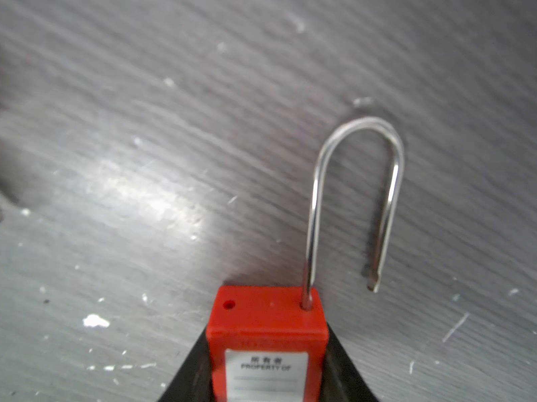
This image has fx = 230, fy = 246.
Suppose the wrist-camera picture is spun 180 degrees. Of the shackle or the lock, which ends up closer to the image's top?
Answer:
The lock.
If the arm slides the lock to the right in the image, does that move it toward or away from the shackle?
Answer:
Toward.
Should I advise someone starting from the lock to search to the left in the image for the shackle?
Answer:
No.
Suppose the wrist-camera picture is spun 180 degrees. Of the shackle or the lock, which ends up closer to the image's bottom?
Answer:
The shackle.
